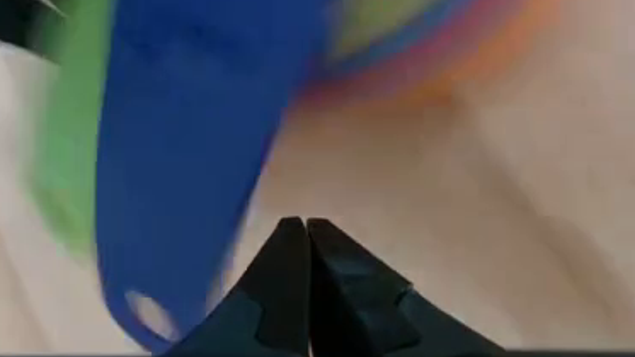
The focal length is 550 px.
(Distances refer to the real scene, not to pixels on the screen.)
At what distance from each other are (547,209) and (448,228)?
23 mm

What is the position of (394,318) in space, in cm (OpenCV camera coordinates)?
(0.9, 1.7, 6.9)

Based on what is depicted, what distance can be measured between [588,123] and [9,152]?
0.664 ft

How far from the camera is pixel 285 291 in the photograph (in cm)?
7.5

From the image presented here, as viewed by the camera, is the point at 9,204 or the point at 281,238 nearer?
the point at 281,238

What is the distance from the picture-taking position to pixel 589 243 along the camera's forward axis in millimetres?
132

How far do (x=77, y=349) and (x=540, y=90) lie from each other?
0.596 feet

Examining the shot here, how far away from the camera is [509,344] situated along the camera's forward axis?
14.2cm

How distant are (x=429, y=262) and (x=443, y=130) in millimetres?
34

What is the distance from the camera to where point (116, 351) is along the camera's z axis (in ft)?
0.647

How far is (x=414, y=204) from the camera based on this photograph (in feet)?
0.484

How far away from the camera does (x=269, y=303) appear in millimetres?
71

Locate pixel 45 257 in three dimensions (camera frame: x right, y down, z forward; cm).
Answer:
(-10.7, 3.1, 20.9)

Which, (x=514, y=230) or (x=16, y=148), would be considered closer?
(x=514, y=230)

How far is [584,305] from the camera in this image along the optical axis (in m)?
0.134

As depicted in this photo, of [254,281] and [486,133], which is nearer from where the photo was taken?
[254,281]

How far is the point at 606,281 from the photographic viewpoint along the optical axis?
13.2 centimetres

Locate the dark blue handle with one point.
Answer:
(208, 225)
